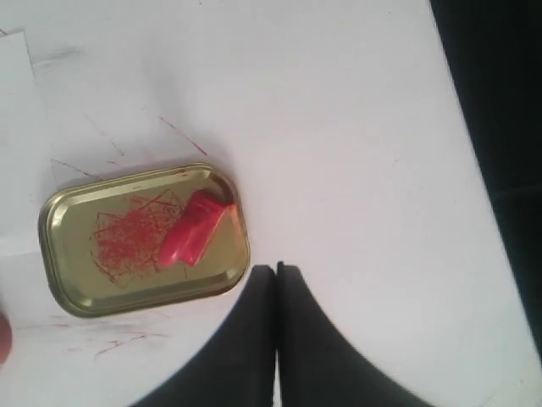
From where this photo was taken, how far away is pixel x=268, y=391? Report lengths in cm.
6.3 centimeters

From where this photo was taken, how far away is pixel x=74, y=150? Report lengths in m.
0.278 meters

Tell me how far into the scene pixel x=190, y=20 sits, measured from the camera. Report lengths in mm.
262 millimeters

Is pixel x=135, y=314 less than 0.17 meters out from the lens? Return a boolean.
False

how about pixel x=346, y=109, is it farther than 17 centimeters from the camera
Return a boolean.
True

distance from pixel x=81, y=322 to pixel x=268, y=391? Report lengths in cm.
26.8 centimeters

